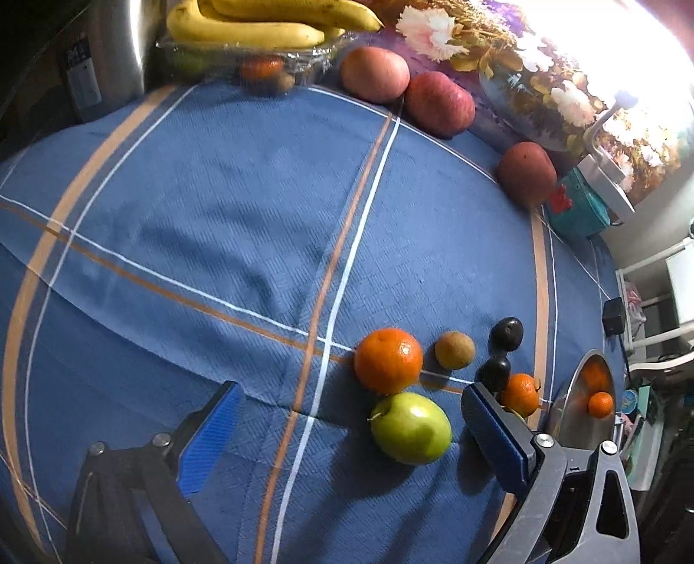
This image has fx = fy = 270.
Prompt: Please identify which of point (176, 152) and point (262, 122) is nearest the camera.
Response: That's point (176, 152).

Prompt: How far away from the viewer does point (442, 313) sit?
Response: Around 18.1 cm.

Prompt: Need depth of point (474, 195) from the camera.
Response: Point (474, 195) sits about 22.9 cm away.

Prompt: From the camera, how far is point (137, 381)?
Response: Approximately 10.8 cm.

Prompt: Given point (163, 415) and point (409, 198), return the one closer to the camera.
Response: Pretty sure it's point (163, 415).

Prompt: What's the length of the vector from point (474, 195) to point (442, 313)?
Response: Close to 13.8 cm.

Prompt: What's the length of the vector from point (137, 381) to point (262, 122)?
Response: That's roughly 20.8 cm.

